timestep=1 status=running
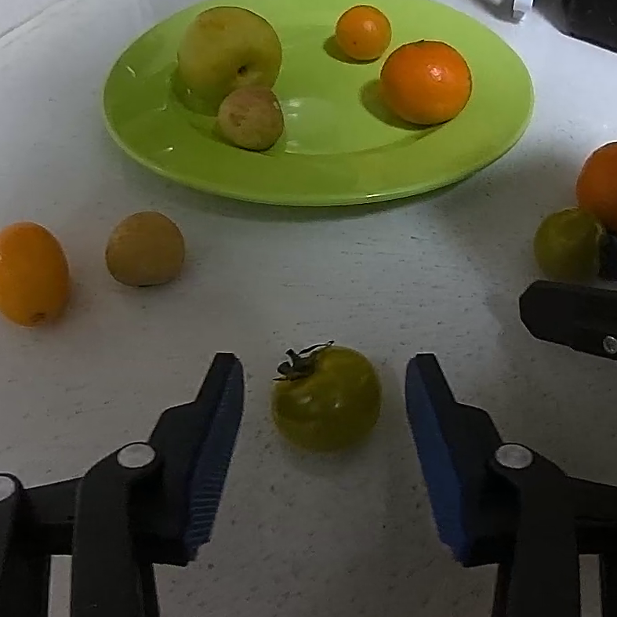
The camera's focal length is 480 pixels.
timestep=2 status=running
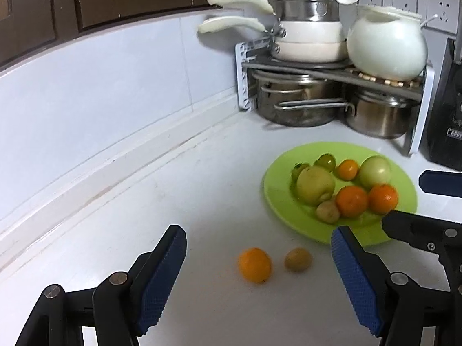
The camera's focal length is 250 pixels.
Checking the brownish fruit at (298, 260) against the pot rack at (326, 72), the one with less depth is the brownish fruit.
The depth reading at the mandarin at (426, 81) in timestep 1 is 7.6 inches.
